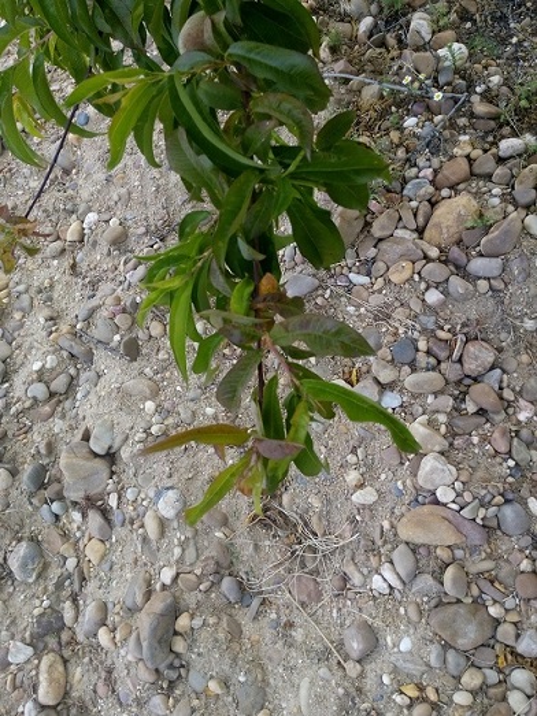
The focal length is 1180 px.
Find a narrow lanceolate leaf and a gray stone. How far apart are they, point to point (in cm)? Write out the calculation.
Narrow lanceolate leaf: at (362, 411), depth ≈ 100.4 cm
Gray stone: at (156, 629), depth ≈ 153.7 cm
Offset across the image ≈ 38.1 cm
Depth offset = 153.7 - 100.4 = 53.3 cm
Distance = √(offset across the image² + depth offset²) = √(38.1² + 53.3²) = 65.5 cm
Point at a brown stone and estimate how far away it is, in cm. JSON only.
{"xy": [451, 221], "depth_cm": 163.4}
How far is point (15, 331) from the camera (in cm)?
186.9
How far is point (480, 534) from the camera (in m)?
1.488
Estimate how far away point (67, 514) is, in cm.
169.2
